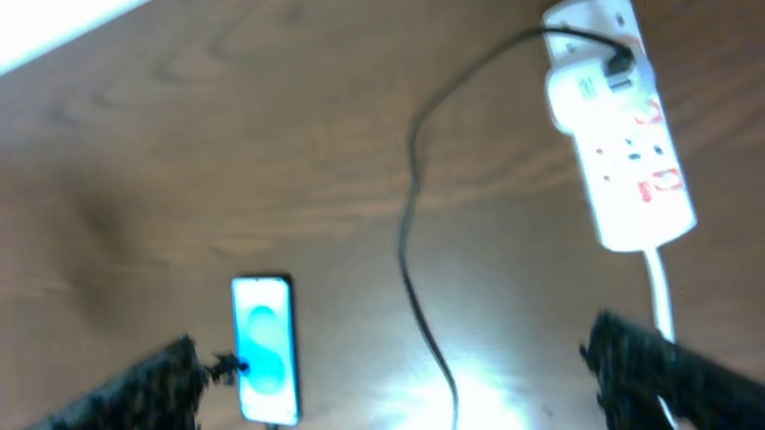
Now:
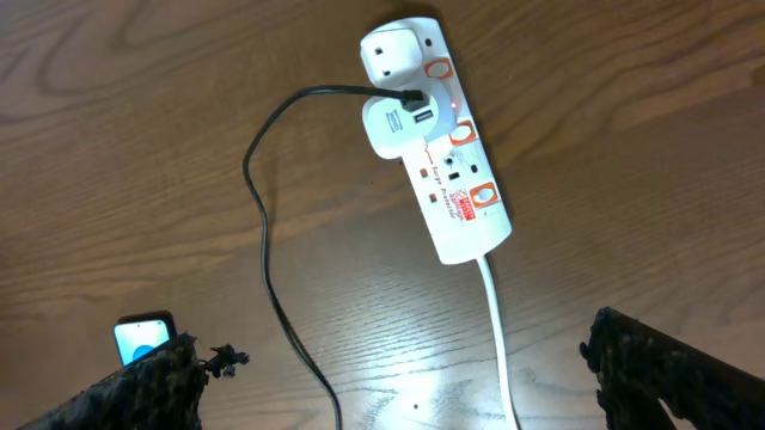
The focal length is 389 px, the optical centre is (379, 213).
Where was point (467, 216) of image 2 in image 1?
[646, 201]
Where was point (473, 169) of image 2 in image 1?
[658, 151]
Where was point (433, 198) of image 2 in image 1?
[607, 179]
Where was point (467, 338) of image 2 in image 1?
hidden
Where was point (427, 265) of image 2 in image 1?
[583, 252]
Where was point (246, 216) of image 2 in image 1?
[389, 187]
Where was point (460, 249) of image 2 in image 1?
[629, 235]
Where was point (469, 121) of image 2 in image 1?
[656, 103]
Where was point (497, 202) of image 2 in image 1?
[681, 190]
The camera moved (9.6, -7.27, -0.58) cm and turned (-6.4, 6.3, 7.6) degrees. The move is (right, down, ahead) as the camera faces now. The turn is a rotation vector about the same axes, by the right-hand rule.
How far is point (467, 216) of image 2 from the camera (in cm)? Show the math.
Match in image 1: (646, 201)
Lens distortion: small
Corrected for the turn = (646, 201) rotated by (6.4, -6.3, -7.6) degrees = (584, 129)
Disparity in x = 584 - 467 = 117 px
Pixels from centre = 584 - 379 = 205 px
Depth = (focal length * move right - pixels from centre * move ahead) / disparity = (389 * 9.6 - 205 * (-0.58)) / 117 = (3734.4 - (-118.9)) / 117 = 3853.3 / 117 = 32.9 cm
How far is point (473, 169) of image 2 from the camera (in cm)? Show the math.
Match in image 1: (658, 151)
Lens distortion: small
Corrected for the turn = (658, 151) rotated by (6.4, -6.3, -7.6) degrees = (592, 79)
Disparity in x = 592 - 473 = 119 px
Pixels from centre = 592 - 379 = 213 px
Depth = (focal length * move right - pixels from centre * move ahead) / disparity = (389 * 9.6 - 213 * (-0.58)) / 119 = (3734.4 - (-123.54)) / 119 = 3857.94 / 119 = 32.4 cm
